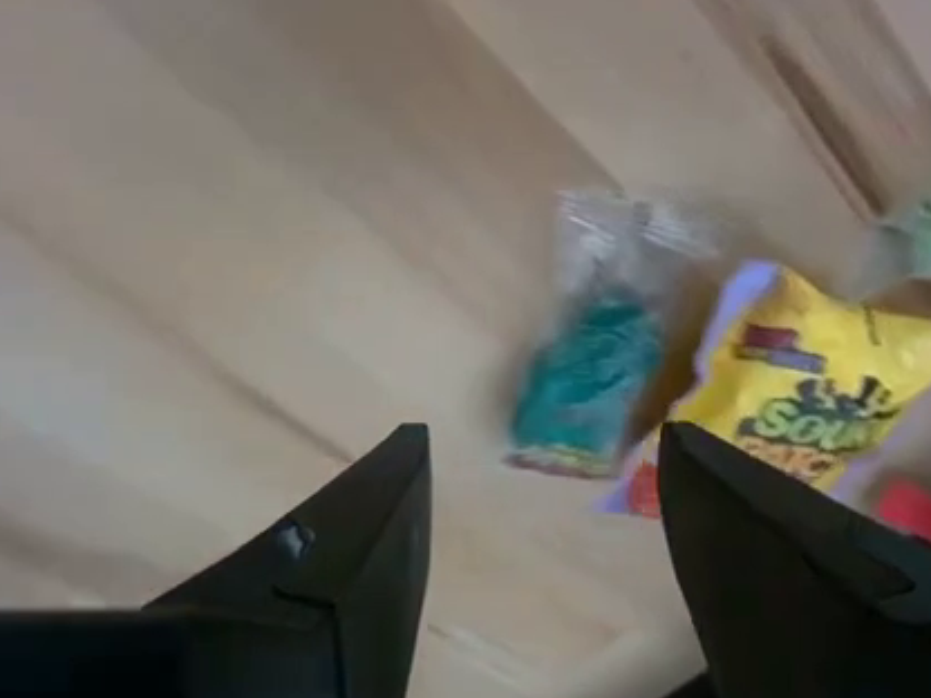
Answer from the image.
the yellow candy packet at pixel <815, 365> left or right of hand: right
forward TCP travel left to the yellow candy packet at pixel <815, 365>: 5.2 cm
